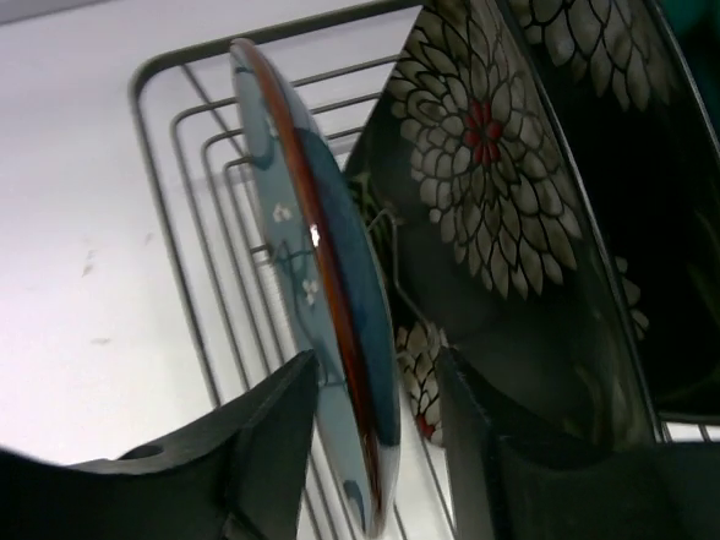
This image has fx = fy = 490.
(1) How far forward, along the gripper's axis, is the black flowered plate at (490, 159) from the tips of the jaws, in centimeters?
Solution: Projected onto the approach axis, the distance from the fingertips to the black flowered plate at (490, 159) comes to 8.9 centimeters.
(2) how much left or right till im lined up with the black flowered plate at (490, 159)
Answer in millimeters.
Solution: With respect to the gripper tips, the lateral displacement of the black flowered plate at (490, 159) is 45 millimeters to the right.
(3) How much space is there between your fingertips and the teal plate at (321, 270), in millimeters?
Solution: The teal plate at (321, 270) lies roughly 41 millimeters from the fingertips.
